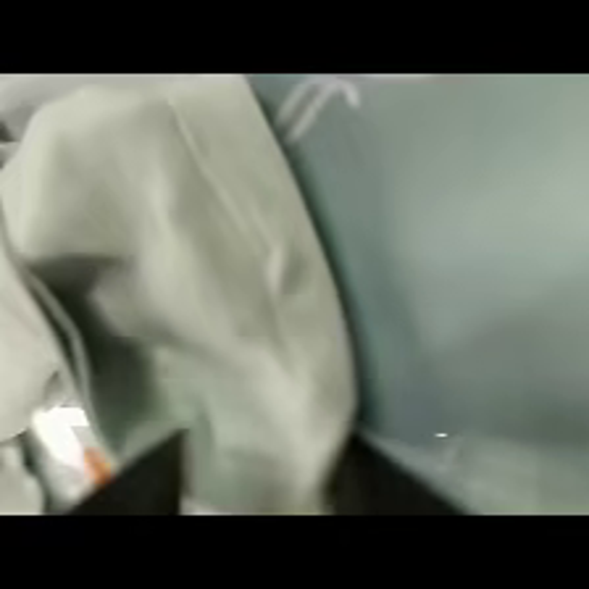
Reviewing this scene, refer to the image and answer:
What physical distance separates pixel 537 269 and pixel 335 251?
0.155 ft

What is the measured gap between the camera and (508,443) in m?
0.140

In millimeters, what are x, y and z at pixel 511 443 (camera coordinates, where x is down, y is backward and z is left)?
(27, -140, -59)

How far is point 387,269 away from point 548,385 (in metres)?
0.041

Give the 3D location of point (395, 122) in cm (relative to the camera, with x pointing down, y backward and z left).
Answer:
(-3.9, -11.5, -2.7)

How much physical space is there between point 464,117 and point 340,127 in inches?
1.01

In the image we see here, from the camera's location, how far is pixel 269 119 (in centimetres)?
13.8

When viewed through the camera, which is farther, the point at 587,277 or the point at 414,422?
the point at 414,422

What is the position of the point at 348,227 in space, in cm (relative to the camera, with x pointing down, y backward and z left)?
(-2.3, -13.7, -2.1)

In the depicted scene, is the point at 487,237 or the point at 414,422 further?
the point at 414,422

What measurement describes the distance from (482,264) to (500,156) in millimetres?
22

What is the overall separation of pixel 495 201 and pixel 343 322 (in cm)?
5.4

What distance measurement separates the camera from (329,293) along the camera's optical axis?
15.3 centimetres

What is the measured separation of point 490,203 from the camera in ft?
0.366

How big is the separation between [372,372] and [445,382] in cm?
2.1

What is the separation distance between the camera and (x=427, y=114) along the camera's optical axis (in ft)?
0.366

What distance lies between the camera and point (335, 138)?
126 mm

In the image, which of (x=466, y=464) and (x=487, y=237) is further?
(x=466, y=464)

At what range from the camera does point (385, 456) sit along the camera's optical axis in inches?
6.68

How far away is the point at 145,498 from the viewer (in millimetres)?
141

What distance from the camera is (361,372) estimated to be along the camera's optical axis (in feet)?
0.527
